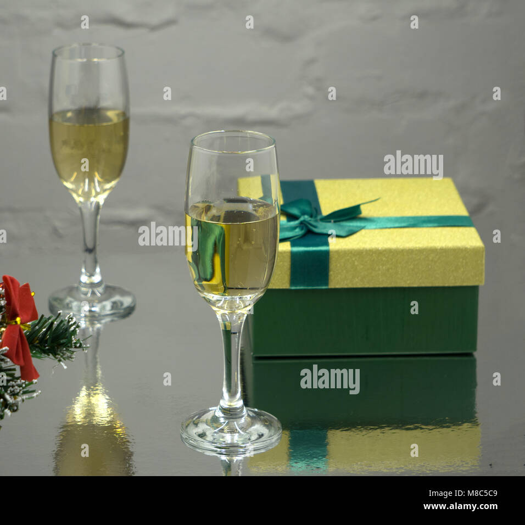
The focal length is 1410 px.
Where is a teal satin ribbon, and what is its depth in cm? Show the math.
Position in the image: (336, 224)
Edge pixels: (279, 237), (469, 217)
Apparent size = √((469 - 279)² + (237 - 217)²) = 191 px
Real size ≈ 13.6 cm
Distance from the camera = focal length × real size / apparent size = 1410 × 13.6 / 191 = 100.4 cm
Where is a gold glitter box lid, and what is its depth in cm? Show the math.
Position in the image: (396, 244)
Edge pixels: (280, 244), (481, 241)
Apparent size = √((481 - 280)² + (244 - 241)²) = 201 px
Real size ≈ 13.9 cm
Distance from the camera = focal length × real size / apparent size = 1410 × 13.9 / 201 = 97.5 cm
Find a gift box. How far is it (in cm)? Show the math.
Position in the image: (370, 271)
Edge pixels: (272, 281), (484, 258)
Apparent size = √((484 - 272)² + (281 - 258)²) = 213 px
Real size ≈ 14.8 cm
Distance from the camera = focal length × real size / apparent size = 1410 × 14.8 / 213 = 98.0 cm
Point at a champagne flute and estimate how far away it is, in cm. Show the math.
Position in the image: (232, 271)
Edge pixels: (232, 130), (232, 456)
Apparent size = 456 - 130 = 326 px
Real size ≈ 19.5 cm
Distance from the camera = focal length × real size / apparent size = 1410 × 19.5 / 326 = 84.3 cm
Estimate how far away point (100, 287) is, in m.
1.10
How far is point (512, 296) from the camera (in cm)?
107.9
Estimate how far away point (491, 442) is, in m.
0.87
